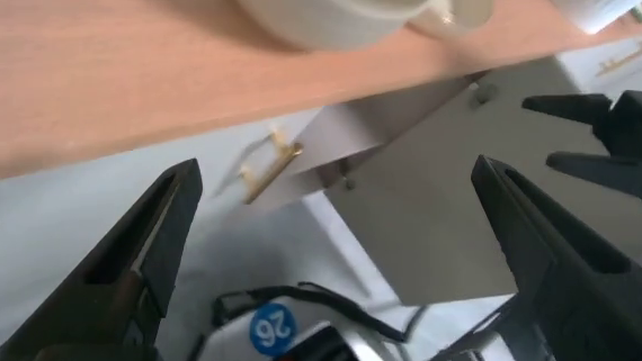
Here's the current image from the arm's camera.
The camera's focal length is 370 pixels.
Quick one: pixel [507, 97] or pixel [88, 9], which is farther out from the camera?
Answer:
pixel [507, 97]
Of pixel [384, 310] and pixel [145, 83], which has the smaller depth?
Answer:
pixel [145, 83]
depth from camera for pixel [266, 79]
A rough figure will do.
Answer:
9 in
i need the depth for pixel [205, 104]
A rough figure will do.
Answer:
8 in
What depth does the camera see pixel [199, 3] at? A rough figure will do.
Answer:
9 in
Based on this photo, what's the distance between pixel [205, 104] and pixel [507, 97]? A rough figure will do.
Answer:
21 in
